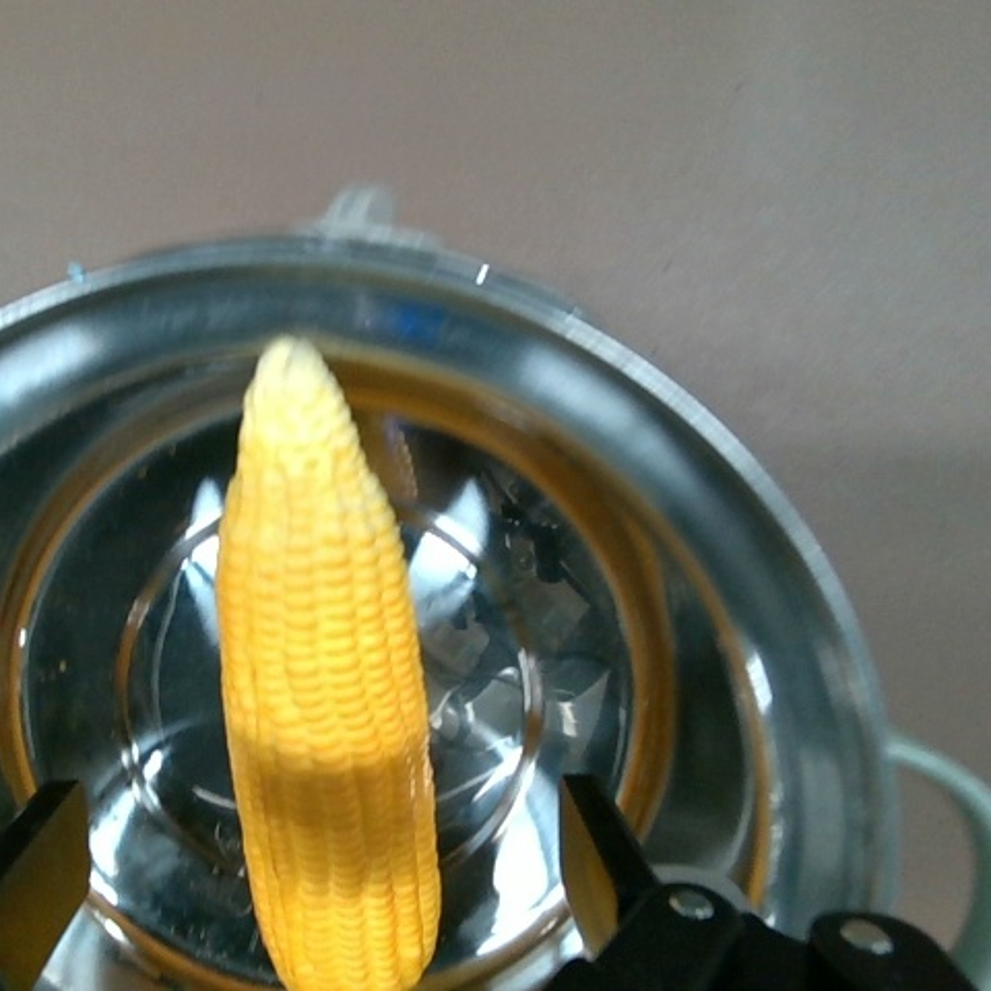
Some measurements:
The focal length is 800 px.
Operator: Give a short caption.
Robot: Yellow corn in a shiny metal pot
Operator: What is the forward (approach-axis) distance from the jaw tips to the corn at pixel (327, 725)? (in centimeters) Number only.
Robot: 1.0
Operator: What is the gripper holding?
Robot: Nothing
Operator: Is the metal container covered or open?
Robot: It is open, with no lid on it.
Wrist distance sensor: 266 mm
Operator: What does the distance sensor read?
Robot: The wrist distance sensor reads 266 mm.
